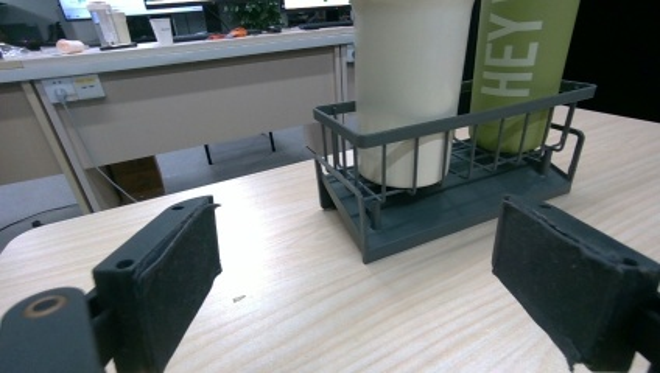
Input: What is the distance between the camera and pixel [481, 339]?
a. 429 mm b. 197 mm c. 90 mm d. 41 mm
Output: b.
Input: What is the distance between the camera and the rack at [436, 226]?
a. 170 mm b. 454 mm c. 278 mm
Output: c.
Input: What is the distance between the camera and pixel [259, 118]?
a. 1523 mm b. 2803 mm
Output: a.
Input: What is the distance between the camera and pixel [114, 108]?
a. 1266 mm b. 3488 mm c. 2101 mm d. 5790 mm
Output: a.
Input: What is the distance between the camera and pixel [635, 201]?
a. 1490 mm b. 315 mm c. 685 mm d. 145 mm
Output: b.
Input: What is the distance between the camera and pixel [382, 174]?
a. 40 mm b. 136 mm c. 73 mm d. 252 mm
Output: d.
